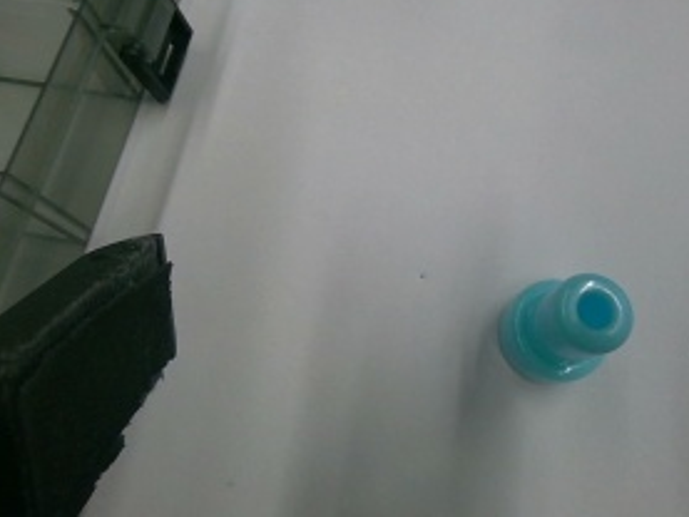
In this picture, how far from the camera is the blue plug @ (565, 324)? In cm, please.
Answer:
11.5
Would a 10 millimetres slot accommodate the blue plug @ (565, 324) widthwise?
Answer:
No
